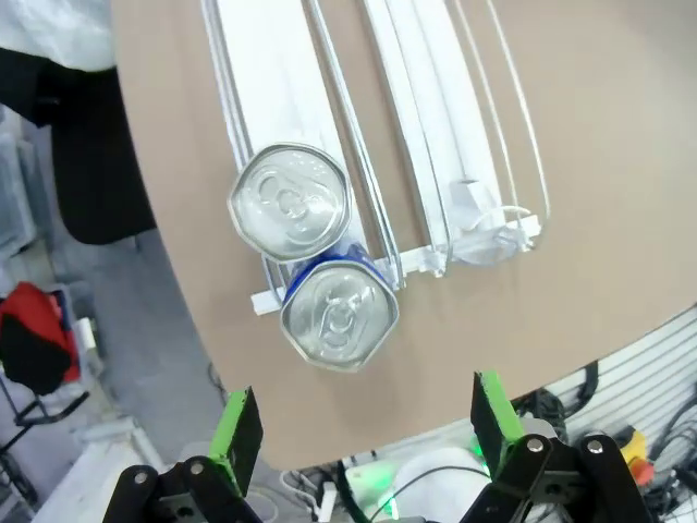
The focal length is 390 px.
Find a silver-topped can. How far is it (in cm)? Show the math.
Pixel: (289, 202)
Edges: (243, 170), (341, 235)
Size in pixels = √((341 - 243)² + (235 - 170)²) = 118 px
True size ≈ 5.1 cm
Distance = focal length × true size / size in pixels = 390 × 5.1 / 118 = 16.9 cm
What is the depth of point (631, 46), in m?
0.287
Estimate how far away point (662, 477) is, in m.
0.612
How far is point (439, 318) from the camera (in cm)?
33.2
